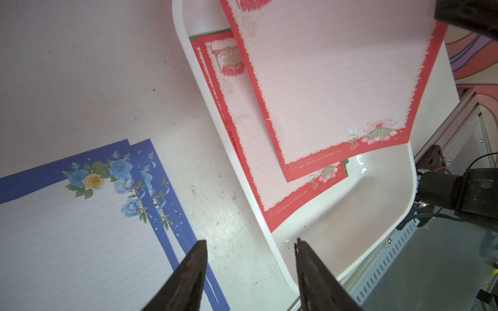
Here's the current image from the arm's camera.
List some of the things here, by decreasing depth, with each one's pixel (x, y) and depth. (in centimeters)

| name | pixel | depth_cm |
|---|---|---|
| white plastic tray | [343, 224] | 27.5 |
| blue floral paper sheet | [172, 220] | 21.4 |
| blue floral paper sheet | [79, 232] | 18.4 |

